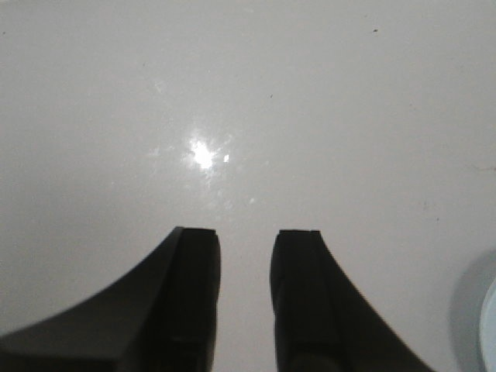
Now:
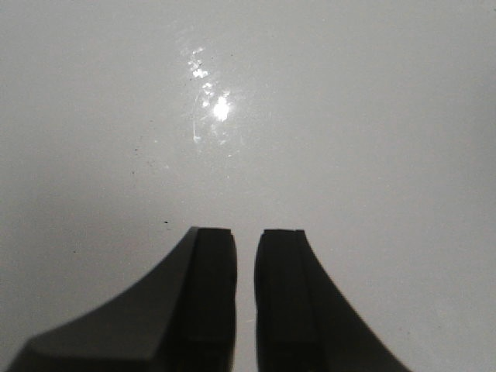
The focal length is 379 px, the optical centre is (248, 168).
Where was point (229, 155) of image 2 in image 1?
out of view
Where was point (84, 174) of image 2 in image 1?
out of view
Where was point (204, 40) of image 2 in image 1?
hidden
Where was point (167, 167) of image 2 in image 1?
out of view
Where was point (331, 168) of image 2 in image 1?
out of view
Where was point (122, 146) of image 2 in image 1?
out of view
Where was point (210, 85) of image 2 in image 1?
hidden
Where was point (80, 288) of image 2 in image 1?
out of view
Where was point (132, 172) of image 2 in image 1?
out of view
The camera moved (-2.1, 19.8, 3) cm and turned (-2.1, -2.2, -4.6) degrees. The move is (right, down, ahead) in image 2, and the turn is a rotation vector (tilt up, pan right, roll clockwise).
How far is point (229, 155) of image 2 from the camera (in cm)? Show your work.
In image 1: out of view, so can't triangulate
Depth ≈ 31.8 cm
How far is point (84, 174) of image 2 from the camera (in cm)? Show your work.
In image 1: out of view, so can't triangulate
Depth ≈ 32.0 cm
